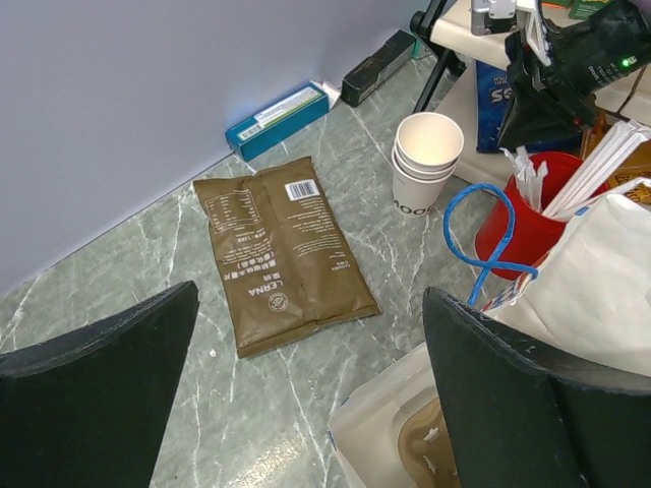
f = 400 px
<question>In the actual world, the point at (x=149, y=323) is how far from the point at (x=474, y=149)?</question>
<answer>0.637m</answer>
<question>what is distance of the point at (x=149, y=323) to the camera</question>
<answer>0.109m</answer>
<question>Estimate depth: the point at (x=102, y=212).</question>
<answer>0.610m</answer>
